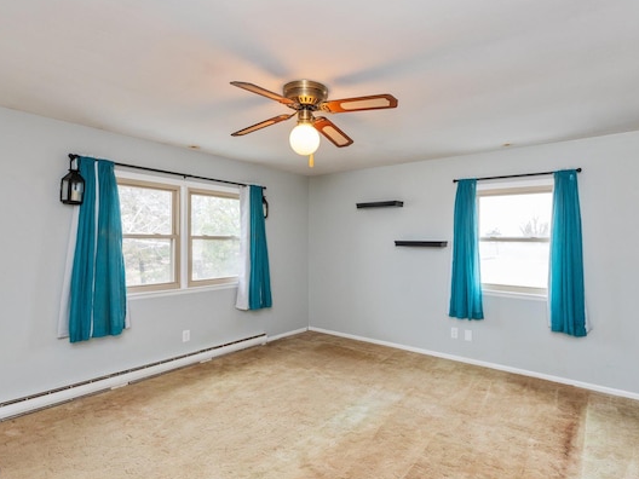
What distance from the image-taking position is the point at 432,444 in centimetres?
267

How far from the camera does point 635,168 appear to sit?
3407mm

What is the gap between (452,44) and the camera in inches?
78.1

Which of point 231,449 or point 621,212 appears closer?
point 231,449

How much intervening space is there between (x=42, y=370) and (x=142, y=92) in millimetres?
2569

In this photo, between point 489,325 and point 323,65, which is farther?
point 489,325

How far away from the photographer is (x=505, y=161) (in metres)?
4.18

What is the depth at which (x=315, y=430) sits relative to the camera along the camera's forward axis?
2.91m

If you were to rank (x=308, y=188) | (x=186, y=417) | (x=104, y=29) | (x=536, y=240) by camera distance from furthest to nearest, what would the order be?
(x=308, y=188)
(x=536, y=240)
(x=186, y=417)
(x=104, y=29)

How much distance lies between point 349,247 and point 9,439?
4.15 meters

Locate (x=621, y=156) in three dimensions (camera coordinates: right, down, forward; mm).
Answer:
(2929, -803, 3475)

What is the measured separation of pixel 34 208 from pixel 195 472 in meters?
2.59

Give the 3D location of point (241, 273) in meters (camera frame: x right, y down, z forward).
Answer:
(-1.02, 0.46, 4.97)

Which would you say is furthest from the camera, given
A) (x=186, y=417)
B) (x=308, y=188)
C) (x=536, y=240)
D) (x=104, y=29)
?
(x=308, y=188)

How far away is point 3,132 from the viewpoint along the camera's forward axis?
10.3 feet

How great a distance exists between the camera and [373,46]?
2028mm

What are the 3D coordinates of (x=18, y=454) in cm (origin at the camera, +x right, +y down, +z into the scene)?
(-204, 146, 262)

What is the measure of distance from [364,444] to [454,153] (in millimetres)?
3305

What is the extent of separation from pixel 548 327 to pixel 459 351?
1.07 metres

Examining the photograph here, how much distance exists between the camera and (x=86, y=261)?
3505mm

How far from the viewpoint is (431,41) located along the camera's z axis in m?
1.97

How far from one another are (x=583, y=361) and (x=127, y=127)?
200 inches
